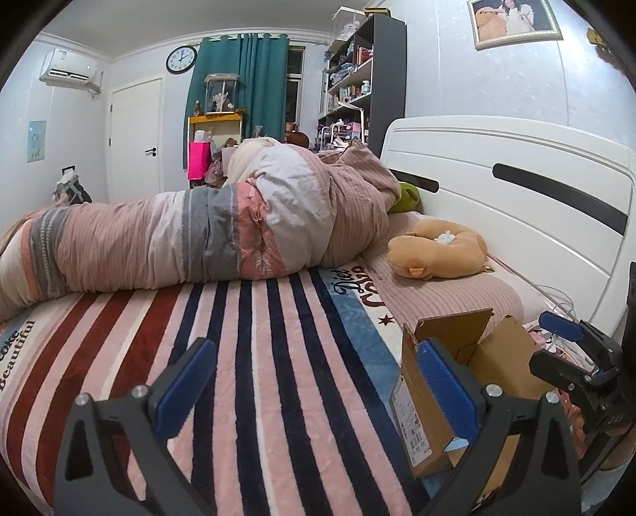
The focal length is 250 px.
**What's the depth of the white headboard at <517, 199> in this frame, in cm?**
approximately 55.9 centimeters

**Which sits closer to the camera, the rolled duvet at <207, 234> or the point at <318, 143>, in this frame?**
the rolled duvet at <207, 234>

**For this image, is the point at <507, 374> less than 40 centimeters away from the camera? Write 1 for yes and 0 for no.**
1

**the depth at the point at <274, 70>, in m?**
approximately 2.119 meters

